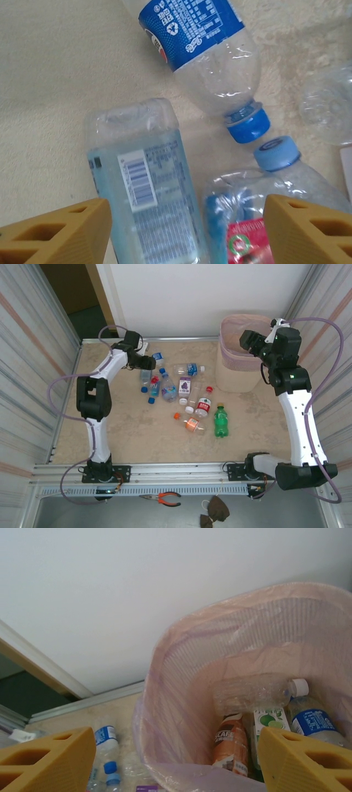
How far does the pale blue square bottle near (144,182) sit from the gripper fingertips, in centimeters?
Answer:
4.0
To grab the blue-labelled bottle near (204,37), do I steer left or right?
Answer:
right
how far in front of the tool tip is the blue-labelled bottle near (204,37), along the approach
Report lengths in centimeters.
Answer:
7.6
